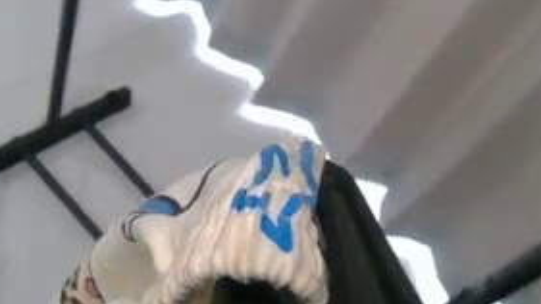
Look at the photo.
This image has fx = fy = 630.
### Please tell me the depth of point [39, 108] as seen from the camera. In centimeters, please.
Approximately 124.2 cm

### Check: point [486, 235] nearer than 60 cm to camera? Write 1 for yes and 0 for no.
0

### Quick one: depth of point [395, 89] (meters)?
Approximately 1.414 m

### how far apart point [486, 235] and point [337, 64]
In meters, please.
Approximately 0.520 m

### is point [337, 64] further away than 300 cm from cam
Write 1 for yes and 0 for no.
0

